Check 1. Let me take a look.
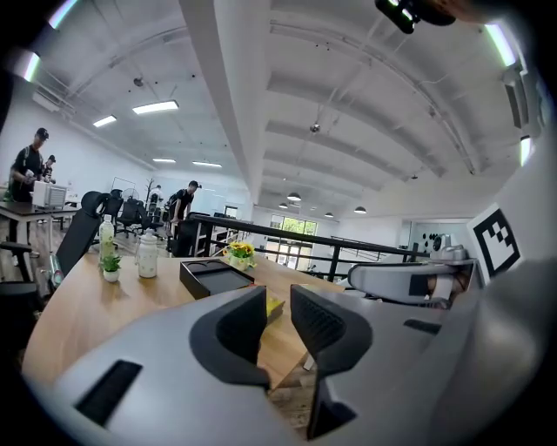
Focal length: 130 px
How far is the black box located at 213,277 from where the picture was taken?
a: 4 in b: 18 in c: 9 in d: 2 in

b

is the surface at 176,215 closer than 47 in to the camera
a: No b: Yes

a

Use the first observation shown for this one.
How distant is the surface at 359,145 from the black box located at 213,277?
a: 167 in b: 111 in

a

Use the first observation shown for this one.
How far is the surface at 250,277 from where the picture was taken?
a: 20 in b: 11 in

a

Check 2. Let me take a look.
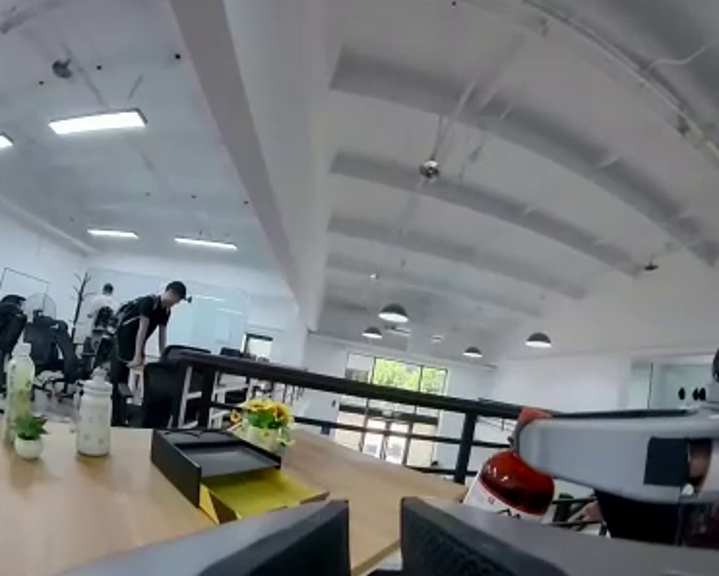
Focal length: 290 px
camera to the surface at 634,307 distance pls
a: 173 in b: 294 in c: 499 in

a

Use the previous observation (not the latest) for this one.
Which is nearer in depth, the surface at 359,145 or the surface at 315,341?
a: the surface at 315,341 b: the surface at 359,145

a

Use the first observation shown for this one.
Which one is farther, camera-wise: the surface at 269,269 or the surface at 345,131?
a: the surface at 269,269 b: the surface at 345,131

b

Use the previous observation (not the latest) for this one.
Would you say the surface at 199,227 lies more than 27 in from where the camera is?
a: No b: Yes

b

